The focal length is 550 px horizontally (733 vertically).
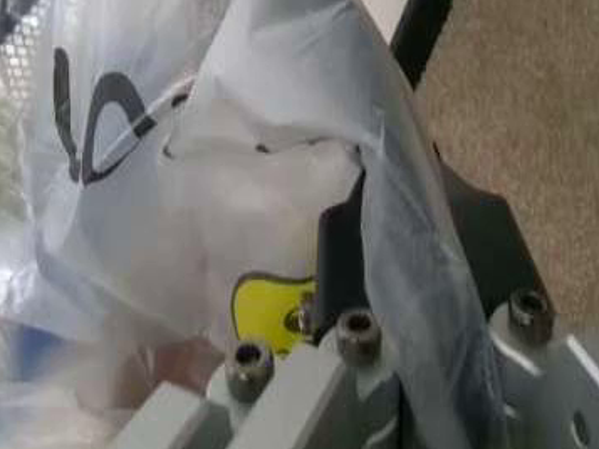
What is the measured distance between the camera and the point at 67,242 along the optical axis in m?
0.165

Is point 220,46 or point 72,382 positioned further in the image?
point 72,382

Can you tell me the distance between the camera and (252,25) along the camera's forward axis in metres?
0.108

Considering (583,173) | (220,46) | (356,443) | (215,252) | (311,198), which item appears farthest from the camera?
(583,173)

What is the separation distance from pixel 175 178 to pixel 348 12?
64mm

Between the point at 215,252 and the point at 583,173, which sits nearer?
the point at 215,252

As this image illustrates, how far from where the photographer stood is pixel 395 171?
0.099 metres

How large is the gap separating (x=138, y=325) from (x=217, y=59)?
0.304ft

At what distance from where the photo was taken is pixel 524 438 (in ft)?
0.295

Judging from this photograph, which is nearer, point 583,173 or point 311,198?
point 311,198

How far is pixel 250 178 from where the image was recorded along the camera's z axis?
0.139 meters

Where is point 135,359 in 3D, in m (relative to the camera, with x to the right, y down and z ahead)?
(-0.055, 0.034, 0.189)

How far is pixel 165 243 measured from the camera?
0.162 metres

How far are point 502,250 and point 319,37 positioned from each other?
0.048m

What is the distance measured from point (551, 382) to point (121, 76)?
109 millimetres

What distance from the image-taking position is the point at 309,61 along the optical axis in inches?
4.13

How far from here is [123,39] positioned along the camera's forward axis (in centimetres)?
13.6

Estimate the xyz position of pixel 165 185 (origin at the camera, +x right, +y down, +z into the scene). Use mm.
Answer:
(-36, -8, 149)

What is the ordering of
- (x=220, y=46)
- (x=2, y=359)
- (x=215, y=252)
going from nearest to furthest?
(x=220, y=46)
(x=215, y=252)
(x=2, y=359)

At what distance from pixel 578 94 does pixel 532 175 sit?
61 mm

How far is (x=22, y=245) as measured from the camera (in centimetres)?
17.7

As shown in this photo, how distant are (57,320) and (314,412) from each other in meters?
0.134

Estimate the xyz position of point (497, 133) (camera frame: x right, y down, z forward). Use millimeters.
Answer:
(177, -61, 474)
